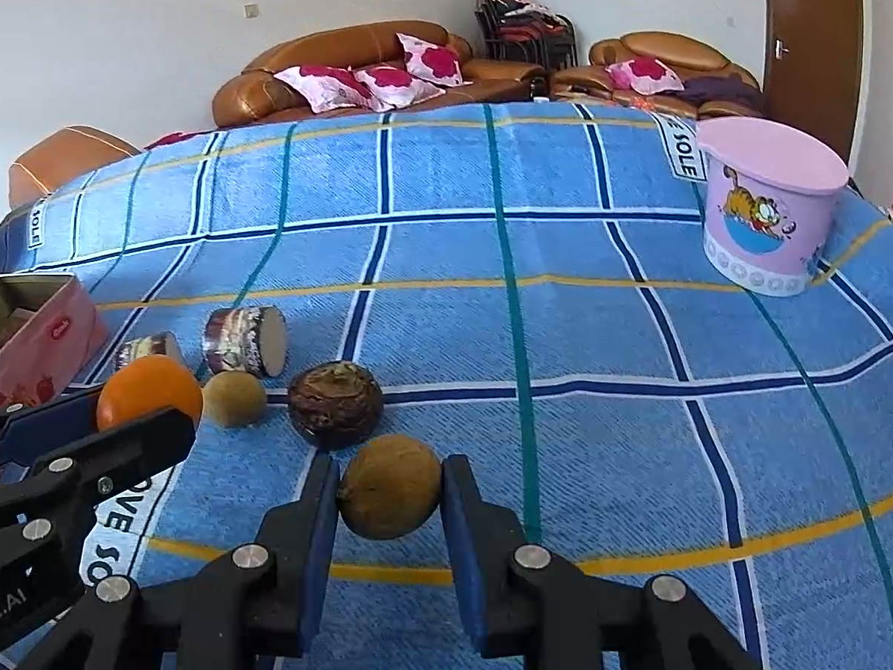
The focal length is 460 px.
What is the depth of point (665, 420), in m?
0.159
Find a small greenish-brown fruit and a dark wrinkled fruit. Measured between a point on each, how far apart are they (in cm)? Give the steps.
Small greenish-brown fruit: pixel (234, 399), depth ≈ 18.2 cm
Dark wrinkled fruit: pixel (335, 405), depth ≈ 16.7 cm
Difference in the image plane ≈ 4.4 cm
Depth difference = 18.2 - 16.7 = 1.5 cm
Straight-line distance = √(difference in the image plane² + depth difference²) = √(4.4² + 1.5²) = 4.6 cm
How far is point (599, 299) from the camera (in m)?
0.220
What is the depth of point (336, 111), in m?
1.939
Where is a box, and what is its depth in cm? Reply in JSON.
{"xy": [34, 335], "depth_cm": 20.5}
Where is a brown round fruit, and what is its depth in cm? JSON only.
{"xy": [387, 485], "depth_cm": 10.8}
